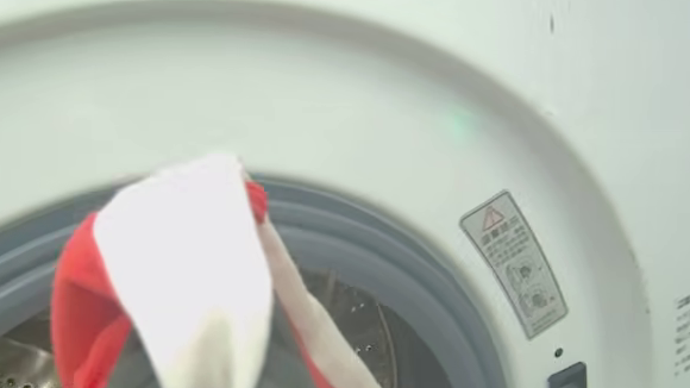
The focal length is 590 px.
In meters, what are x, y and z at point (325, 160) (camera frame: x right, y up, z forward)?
(-0.008, 0.013, 0.234)

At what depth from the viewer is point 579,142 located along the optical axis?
10.45 inches

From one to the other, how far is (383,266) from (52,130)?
0.144 meters

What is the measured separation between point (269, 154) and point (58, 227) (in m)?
0.082

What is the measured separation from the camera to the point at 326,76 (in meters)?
0.222

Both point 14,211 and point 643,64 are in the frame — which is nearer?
point 14,211

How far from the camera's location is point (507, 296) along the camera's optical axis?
11.69 inches

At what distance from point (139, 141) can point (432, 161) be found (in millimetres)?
121

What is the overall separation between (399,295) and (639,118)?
0.415 feet

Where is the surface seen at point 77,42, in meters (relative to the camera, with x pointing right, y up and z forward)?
(-0.085, 0.049, 0.177)

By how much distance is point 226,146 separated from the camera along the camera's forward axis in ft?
0.698

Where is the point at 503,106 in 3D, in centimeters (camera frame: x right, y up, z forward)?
(6.1, 3.4, 25.2)

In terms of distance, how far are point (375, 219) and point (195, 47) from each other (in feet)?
0.339

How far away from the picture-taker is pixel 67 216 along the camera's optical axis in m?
0.192

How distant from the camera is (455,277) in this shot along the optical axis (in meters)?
0.281

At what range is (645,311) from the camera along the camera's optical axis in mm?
314

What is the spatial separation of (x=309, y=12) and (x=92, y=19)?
0.072 m

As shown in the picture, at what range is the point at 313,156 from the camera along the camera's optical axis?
0.230 metres

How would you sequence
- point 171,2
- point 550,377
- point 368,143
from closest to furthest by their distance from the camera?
point 171,2
point 368,143
point 550,377

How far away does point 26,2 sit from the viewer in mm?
160

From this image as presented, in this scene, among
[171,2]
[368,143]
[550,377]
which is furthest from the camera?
[550,377]

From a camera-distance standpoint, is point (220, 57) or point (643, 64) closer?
point (220, 57)
